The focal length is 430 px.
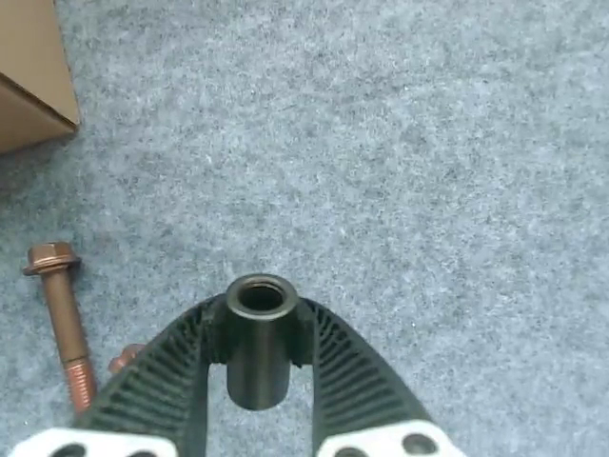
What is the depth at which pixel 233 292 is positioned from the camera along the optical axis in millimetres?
114

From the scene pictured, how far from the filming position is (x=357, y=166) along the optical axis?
0.569 feet

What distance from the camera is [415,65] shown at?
7.03 inches

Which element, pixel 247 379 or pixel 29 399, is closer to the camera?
pixel 247 379

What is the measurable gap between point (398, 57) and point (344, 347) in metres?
0.128

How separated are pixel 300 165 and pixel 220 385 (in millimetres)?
91

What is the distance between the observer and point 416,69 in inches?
7.01

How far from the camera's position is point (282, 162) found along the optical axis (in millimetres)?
175

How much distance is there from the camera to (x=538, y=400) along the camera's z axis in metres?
0.158

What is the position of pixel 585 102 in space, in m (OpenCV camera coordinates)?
(0.110, -0.051, 0.172)

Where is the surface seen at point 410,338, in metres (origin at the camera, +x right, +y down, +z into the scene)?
(0.038, 0.042, 0.163)

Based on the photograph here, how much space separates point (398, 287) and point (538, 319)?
53 millimetres

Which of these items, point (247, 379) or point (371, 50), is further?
point (371, 50)

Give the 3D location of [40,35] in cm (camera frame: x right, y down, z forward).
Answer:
(-10.8, -7.7, 17.1)

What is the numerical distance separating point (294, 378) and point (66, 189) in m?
0.121

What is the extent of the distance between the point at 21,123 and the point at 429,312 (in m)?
0.171

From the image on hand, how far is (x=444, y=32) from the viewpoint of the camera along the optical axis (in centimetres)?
18.0

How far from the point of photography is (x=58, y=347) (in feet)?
0.533

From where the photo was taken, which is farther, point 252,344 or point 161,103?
point 161,103

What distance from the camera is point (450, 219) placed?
0.553ft

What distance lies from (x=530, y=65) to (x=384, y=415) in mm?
157
